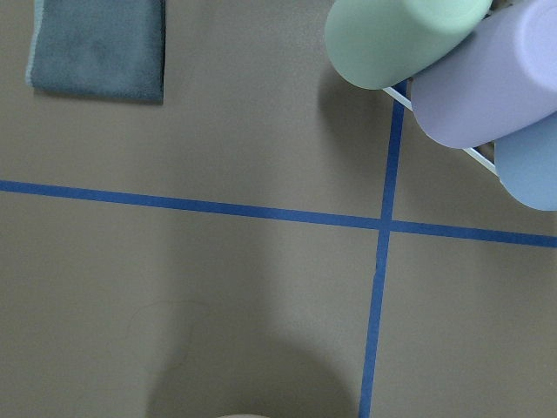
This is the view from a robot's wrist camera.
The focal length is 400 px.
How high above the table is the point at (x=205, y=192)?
Its height is 0 millimeters.
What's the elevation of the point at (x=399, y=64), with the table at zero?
Its height is 109 millimeters.
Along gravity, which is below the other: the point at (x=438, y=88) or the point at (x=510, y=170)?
The point at (x=510, y=170) is lower.
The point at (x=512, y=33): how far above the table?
It's 157 millimeters up.
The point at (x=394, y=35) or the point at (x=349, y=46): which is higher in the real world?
It's the point at (x=394, y=35).
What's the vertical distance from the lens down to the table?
The camera is at 369 millimeters.
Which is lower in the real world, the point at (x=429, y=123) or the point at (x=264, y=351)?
The point at (x=264, y=351) is lower.
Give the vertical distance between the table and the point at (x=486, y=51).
It's 142 millimeters up.
